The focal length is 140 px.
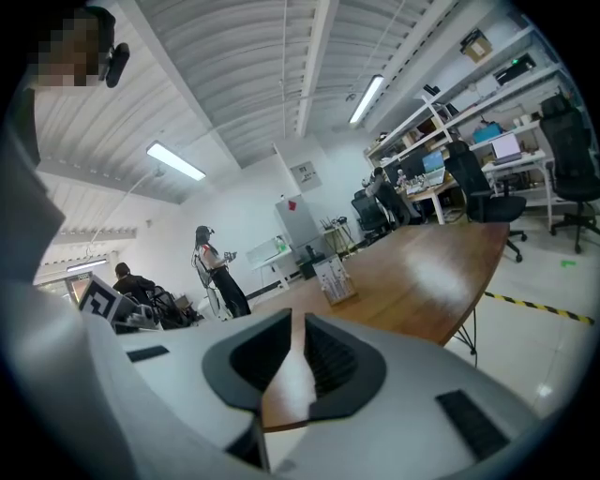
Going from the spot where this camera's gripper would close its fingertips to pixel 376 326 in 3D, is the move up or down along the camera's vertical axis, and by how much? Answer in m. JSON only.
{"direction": "down", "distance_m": 0.152}

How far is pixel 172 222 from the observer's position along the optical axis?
2.74m

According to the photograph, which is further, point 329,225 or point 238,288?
point 329,225

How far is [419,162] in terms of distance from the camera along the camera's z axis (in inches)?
66.33

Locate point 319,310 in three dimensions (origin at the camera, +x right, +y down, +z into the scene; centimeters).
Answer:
(6.6, 24.3, 44.0)

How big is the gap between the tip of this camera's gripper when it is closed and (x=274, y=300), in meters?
0.65

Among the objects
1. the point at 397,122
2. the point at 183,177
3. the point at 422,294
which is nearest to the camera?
the point at 422,294

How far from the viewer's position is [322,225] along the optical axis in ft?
9.28

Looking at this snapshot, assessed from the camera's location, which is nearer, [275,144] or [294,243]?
[294,243]

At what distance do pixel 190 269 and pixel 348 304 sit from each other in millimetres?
3631

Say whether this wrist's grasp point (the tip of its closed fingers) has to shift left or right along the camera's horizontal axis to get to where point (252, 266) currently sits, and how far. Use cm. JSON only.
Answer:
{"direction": "left", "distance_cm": 81.8}

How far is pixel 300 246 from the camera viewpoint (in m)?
2.42

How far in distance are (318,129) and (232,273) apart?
3.94 meters

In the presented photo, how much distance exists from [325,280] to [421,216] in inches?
69.41

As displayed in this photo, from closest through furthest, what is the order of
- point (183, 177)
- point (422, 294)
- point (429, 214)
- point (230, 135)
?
point (422, 294), point (429, 214), point (230, 135), point (183, 177)

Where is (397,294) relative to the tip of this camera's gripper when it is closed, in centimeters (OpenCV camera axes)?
(27.7, 10.5, 22.5)

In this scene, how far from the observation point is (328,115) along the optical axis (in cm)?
255.5

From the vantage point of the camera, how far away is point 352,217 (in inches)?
114.03

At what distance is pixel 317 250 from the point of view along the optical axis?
2.51 m

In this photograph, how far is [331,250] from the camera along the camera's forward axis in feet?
8.97

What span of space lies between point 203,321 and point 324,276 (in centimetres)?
365.1

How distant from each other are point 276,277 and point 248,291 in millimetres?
681

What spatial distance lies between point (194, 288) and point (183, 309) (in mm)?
1138

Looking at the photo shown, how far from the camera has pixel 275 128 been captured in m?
2.38

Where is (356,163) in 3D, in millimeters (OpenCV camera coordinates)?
(1393, -1807, 3083)

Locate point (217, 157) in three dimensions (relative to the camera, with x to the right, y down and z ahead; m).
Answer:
(-1.611, -1.583, 2.367)

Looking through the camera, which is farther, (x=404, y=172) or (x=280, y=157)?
(x=280, y=157)
